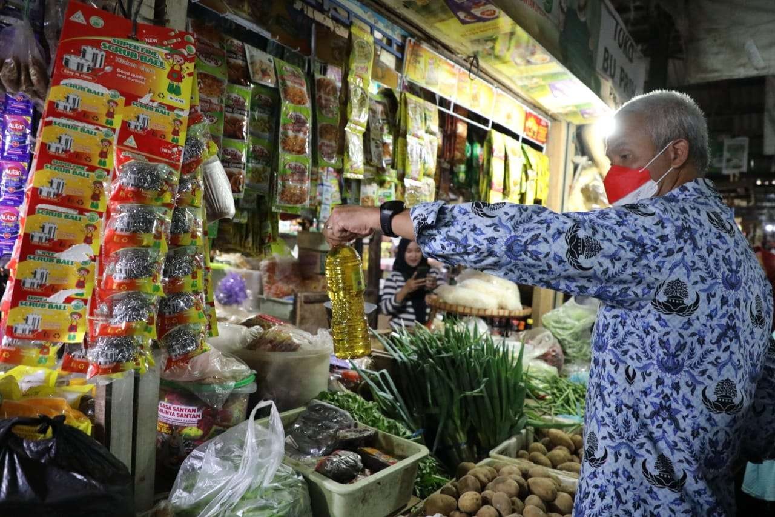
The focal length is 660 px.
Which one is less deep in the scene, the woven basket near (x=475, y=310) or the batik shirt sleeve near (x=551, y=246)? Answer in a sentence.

The batik shirt sleeve is nearer.

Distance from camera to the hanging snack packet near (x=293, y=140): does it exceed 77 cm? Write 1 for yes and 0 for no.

1

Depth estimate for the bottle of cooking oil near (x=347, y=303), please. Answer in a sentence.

I'd estimate 153 cm.

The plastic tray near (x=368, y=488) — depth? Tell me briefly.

Approximately 143 cm.

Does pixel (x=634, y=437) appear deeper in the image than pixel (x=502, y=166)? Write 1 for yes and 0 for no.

0

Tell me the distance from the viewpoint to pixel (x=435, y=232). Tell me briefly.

Close to 118 cm.

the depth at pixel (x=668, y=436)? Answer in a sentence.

It's roughly 119 cm from the lens.

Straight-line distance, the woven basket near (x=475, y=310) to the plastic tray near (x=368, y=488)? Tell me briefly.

Roughly 135 cm.

